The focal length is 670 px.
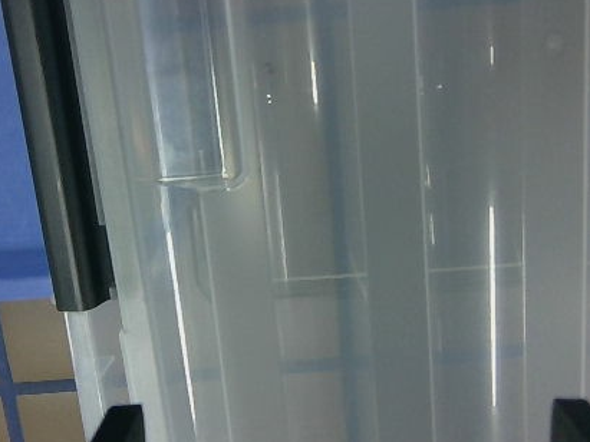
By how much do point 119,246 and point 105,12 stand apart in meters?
0.087

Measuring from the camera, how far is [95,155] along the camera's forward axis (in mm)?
245

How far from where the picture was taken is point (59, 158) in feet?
0.791

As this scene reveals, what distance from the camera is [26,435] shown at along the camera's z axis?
0.484 m

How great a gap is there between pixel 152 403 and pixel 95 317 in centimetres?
4.6

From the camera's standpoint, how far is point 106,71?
24.1 centimetres

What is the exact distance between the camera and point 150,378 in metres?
0.280

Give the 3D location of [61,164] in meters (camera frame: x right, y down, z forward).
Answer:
(-0.085, -0.021, 0.242)

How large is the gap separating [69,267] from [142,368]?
5.3cm

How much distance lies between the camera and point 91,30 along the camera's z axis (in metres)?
0.235

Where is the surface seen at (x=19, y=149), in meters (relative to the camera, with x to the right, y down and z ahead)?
(-0.175, -0.045, 0.420)

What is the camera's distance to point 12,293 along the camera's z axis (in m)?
0.420

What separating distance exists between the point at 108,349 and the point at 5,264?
0.616ft

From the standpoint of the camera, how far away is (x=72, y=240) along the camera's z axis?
254 millimetres

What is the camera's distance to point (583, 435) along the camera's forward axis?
0.131 meters

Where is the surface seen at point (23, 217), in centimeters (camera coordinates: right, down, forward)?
(-17.6, -0.2, 43.3)
